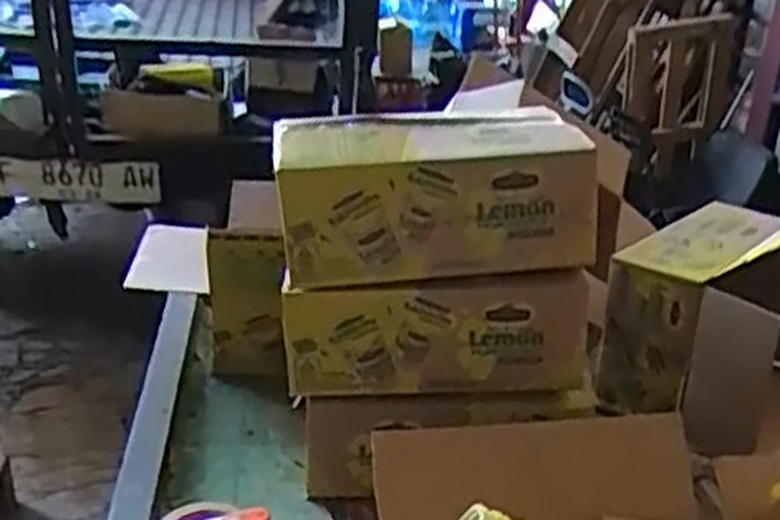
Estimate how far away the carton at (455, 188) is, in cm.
105.0
